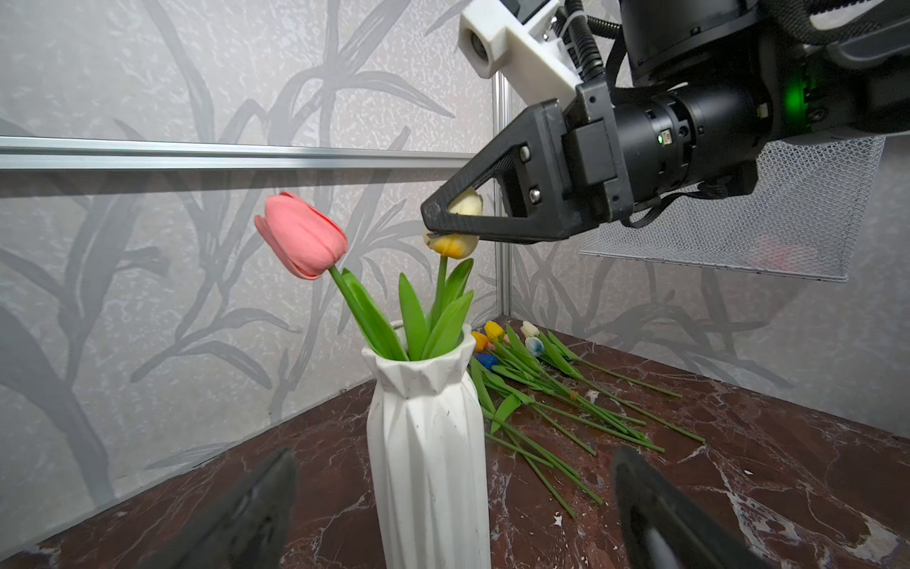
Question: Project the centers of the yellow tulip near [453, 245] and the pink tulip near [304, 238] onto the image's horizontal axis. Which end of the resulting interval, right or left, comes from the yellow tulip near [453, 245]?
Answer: right

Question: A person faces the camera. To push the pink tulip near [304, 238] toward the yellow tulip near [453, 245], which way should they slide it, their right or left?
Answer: left

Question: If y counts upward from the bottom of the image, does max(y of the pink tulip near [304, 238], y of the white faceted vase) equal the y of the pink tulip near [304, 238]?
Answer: yes

